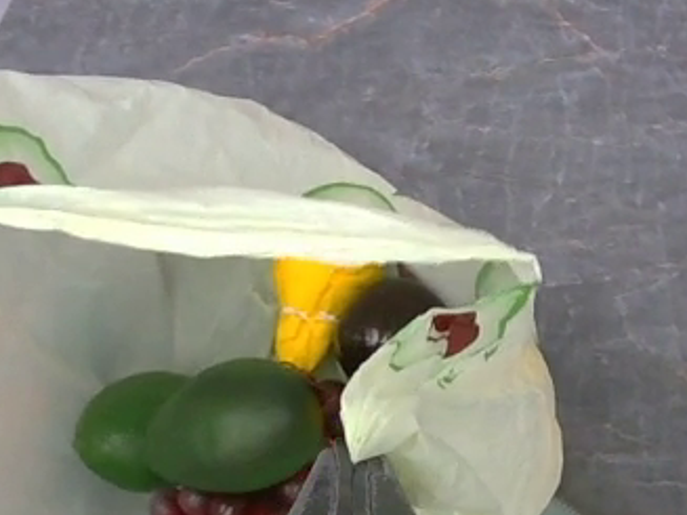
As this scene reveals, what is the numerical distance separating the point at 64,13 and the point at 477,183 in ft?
1.280

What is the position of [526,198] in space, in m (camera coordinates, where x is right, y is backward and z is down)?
(0.109, -0.492, -0.034)

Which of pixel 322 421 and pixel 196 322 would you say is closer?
pixel 322 421

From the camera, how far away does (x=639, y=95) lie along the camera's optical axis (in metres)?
0.497

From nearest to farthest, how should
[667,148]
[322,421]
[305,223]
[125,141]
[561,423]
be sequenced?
[305,223] → [125,141] → [322,421] → [561,423] → [667,148]

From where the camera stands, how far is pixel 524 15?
54.7 cm

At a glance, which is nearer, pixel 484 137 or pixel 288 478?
pixel 288 478

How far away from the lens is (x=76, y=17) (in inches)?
27.09

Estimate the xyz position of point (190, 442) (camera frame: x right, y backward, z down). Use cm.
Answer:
(-6.7, -35.2, 8.0)

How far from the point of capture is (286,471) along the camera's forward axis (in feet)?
1.164

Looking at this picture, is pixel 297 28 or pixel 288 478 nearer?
pixel 288 478

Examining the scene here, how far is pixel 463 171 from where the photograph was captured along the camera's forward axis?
0.514m

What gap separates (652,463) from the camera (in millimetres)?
406

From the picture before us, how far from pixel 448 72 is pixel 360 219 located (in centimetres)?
36.1

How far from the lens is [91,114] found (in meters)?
0.318

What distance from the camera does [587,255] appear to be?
46.5cm

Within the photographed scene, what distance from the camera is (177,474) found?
0.365 m

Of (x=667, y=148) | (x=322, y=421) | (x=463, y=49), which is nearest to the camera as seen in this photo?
(x=322, y=421)

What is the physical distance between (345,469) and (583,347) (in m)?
0.339

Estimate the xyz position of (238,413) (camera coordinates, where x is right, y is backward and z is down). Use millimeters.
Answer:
(-45, -347, 67)

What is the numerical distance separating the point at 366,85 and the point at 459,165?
94mm

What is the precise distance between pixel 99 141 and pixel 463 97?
0.932ft

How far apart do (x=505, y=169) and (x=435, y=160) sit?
0.045m
